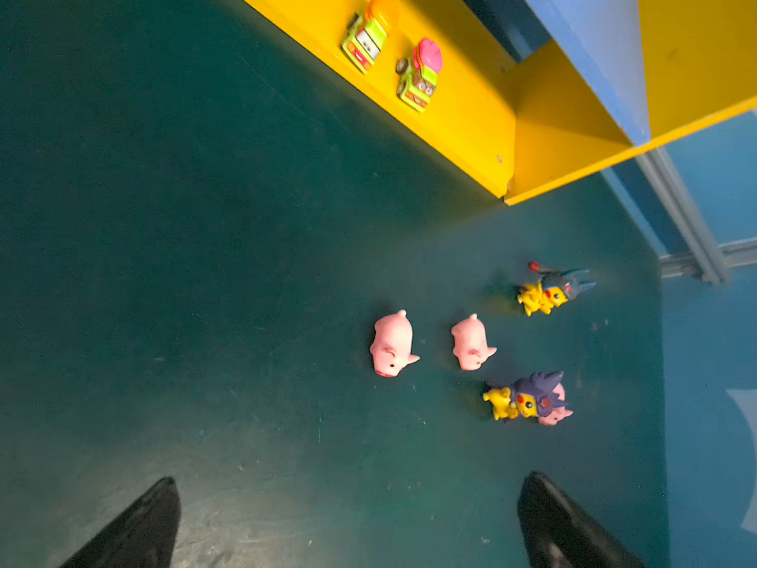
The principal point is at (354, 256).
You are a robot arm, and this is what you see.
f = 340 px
(1) Compute the position of the orange-topped green car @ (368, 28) relative to the camera in cm. Axis convention: x right, y down, z forward.
Solution: 1.4, -18.8, 26.8
(2) position of the small yellow toy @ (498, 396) wrt camera, x right, y down, z forward, units cm?
Solution: 14.4, 9.9, 33.5
(3) Locate the pig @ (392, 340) in 3D relative to the camera. Output x, y, z in cm, where the axes are x right, y down, z forward.
Solution: 3.2, 3.8, 26.2
